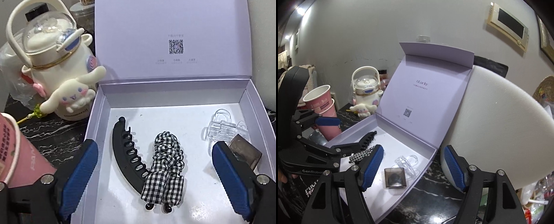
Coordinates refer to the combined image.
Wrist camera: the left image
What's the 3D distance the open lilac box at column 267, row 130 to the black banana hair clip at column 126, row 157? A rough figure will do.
The open lilac box at column 267, row 130 and the black banana hair clip at column 126, row 157 are 182 millimetres apart.
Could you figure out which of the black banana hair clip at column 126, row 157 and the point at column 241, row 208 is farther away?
Out of the black banana hair clip at column 126, row 157 and the point at column 241, row 208, the one further from the camera is the black banana hair clip at column 126, row 157.
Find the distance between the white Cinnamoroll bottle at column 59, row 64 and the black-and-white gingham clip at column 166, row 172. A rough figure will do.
The Euclidean distance from the white Cinnamoroll bottle at column 59, row 64 to the black-and-white gingham clip at column 166, row 172 measures 176 millimetres.
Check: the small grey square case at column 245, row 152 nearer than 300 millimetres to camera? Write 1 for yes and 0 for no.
1
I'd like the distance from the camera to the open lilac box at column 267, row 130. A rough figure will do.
In camera coordinates, the open lilac box at column 267, row 130 has a depth of 185 millimetres.
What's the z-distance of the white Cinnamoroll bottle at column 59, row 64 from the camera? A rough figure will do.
Measured from the camera, the white Cinnamoroll bottle at column 59, row 64 is 202 millimetres away.
